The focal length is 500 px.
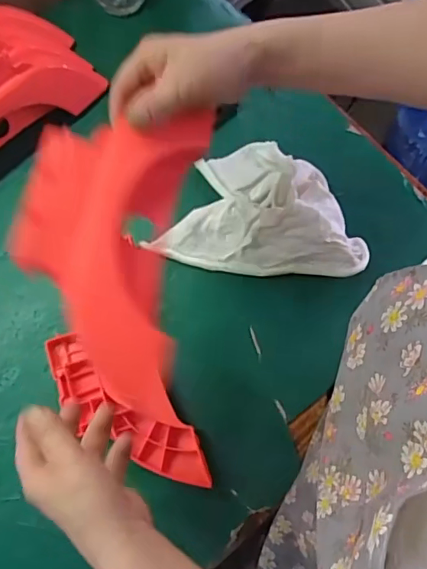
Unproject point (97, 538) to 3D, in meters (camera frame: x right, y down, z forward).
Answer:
(-0.067, 0.146, 0.275)

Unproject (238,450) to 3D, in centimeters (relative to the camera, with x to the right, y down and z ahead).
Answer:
(2.4, 16.4, 47.8)

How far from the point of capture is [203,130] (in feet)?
1.290

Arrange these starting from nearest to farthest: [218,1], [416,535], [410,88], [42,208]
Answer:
[416,535] → [42,208] → [410,88] → [218,1]

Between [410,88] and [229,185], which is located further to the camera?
[229,185]

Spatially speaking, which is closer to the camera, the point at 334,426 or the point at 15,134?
the point at 334,426

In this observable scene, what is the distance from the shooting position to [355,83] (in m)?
0.394

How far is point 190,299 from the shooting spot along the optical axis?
0.511m

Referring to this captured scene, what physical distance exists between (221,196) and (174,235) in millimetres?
64

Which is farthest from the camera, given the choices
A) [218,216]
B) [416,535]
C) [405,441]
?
[218,216]

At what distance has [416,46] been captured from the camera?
1.210 ft

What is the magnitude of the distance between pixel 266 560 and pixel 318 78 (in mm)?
422

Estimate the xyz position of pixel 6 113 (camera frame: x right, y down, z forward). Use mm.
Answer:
(-211, -171, 533)

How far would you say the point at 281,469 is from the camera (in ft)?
1.556

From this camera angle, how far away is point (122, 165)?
14.40 inches

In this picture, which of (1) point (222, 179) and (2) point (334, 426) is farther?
(1) point (222, 179)

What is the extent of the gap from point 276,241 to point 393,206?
141mm

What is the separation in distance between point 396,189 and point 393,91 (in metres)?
0.173

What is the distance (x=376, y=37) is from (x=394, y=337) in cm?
22.4

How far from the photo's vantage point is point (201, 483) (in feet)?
1.457

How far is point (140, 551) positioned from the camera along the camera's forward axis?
0.899 feet

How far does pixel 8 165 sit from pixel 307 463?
439 mm

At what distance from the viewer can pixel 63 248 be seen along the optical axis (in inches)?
13.52
